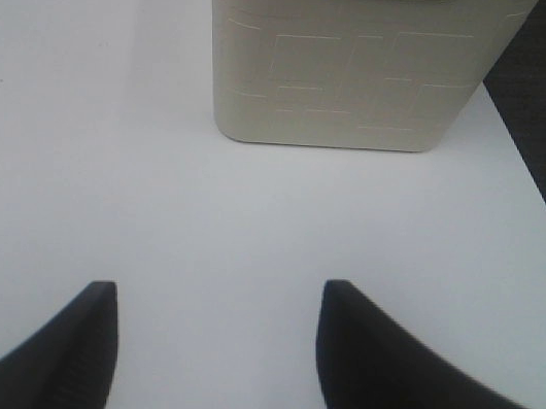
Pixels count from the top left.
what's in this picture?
it shows a mostly empty pale tabletop with a beige, brick-patterned container at the top and two dark gripper tips at the bottom.
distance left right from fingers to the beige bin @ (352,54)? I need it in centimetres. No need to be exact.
10 cm right
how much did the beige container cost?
can't tell from the photo
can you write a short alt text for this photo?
a beige container with a raised line pattern sits on a plain pale surface, with dark gripper fingers in front.
